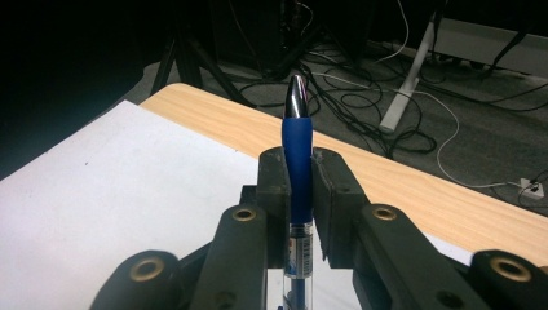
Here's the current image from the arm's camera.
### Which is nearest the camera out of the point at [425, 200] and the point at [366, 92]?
The point at [425, 200] is in front.

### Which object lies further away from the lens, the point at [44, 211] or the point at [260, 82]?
The point at [260, 82] sits farther back.

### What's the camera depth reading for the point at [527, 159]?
Estimated at 1.172 m.

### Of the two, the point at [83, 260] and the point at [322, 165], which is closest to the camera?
The point at [322, 165], by the look of it.

